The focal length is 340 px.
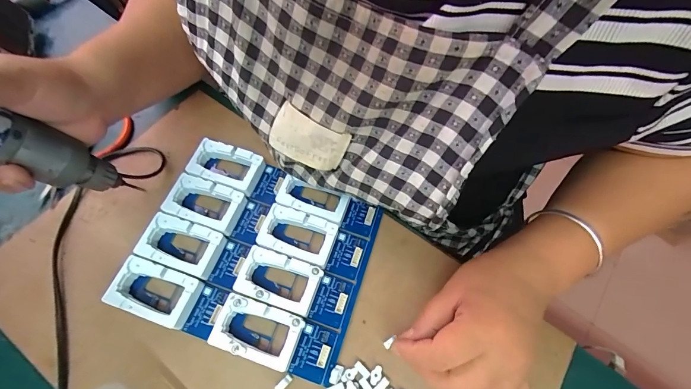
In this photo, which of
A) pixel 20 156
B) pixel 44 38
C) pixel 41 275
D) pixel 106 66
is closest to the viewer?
pixel 20 156

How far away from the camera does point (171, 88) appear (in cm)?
31.5

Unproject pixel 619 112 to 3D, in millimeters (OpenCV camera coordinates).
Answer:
(158, -47, 194)

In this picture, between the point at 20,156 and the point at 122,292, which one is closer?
the point at 20,156

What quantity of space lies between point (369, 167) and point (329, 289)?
4.50 inches

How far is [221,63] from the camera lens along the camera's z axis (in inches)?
9.91

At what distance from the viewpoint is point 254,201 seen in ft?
1.038

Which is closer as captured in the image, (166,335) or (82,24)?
(166,335)

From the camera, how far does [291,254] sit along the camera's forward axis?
0.928ft

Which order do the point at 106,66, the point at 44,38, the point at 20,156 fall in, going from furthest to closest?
the point at 44,38, the point at 106,66, the point at 20,156

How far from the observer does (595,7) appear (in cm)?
15.5

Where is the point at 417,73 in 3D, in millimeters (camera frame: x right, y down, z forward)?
(43, -71, 199)

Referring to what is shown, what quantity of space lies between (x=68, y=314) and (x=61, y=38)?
32.7cm

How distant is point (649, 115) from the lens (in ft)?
0.627

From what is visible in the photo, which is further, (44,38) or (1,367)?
(44,38)

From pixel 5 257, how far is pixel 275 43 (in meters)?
0.289

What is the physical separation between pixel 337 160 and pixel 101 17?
1.319 ft

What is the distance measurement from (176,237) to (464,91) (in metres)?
0.260

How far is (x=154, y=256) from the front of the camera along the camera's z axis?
277 millimetres

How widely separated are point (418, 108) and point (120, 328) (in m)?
0.284

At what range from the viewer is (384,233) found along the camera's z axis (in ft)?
1.020

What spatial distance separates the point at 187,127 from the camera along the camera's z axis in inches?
14.17

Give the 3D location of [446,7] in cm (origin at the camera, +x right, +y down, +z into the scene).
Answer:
(5.3, -9.8, 17.7)
